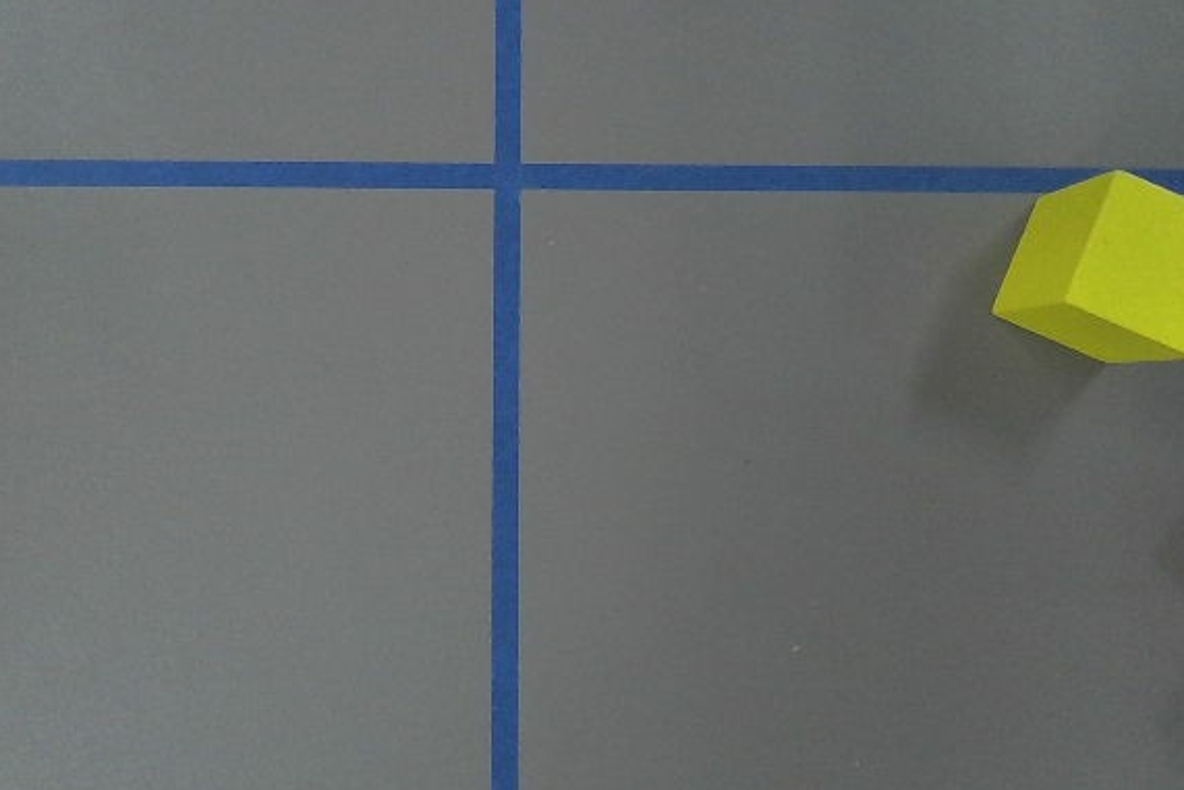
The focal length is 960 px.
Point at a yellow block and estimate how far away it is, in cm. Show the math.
Location: (1097, 272)
Opposite edges: (1082, 351), (1151, 184)
Span in the image = √((1151 − 1082)² + (351 − 184)²) = 181 px
True span ≈ 6.5 cm
Distance from the camera = focal length × true span ÷ span in the image = 960 × 6.5 ÷ 181 = 34.5 cm
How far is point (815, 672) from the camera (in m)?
0.365
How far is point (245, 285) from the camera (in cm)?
36.5
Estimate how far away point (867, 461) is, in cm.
36.7
